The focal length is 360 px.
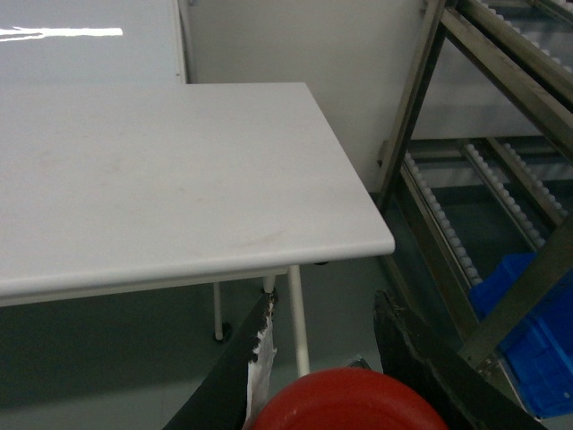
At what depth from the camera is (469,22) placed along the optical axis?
33.53 inches

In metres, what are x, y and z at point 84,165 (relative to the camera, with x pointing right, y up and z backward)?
(-0.299, 0.083, -0.514)

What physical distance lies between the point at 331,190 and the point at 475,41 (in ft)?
1.914

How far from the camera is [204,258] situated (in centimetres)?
40.7

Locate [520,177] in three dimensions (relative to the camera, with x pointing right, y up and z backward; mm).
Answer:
(788, 160, -1253)

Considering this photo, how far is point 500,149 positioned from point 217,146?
120.2 centimetres

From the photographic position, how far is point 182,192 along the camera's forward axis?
1.594 feet

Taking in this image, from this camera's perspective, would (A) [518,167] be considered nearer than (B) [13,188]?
No

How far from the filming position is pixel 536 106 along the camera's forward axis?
66.3 cm

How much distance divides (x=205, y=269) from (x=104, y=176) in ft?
0.735

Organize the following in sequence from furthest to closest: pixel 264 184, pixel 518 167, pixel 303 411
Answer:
pixel 518 167
pixel 264 184
pixel 303 411

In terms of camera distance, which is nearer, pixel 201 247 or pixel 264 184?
pixel 201 247

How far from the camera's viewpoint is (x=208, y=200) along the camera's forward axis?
0.479 m

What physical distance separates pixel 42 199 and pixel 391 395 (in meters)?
0.522

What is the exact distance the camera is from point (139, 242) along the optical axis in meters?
0.417

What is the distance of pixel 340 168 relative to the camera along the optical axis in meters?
0.558

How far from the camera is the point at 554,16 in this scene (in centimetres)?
109.2

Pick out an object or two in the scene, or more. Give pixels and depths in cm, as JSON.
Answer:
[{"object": "red button", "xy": [345, 401], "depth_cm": 6.4}, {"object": "blue box", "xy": [532, 336], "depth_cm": 76.4}]
